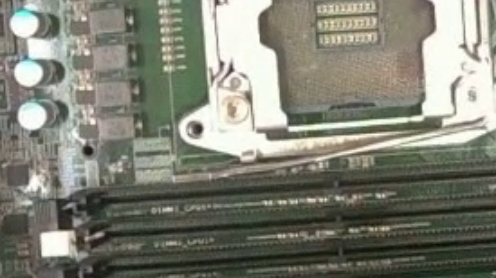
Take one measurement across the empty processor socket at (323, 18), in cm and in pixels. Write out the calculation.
Real size ≈ 8.4 cm
Opposite edges: (204, 28), (488, 6)
Size in pixels = sqrt((488 - 204)^2 + (28 - 6)^2) = 285 px
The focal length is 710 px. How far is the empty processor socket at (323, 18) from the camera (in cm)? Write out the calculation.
Depth = focal length * real size / size in pixels = 710 * 8.4 / 285 = 20.9 cm
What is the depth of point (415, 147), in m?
0.21
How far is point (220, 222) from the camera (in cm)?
21.1
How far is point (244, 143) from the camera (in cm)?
21.1
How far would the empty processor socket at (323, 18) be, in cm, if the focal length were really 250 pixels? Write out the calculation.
Depth = focal length * real size / size in pixels = 250 * 8.4 / 285 = 7.4 cm
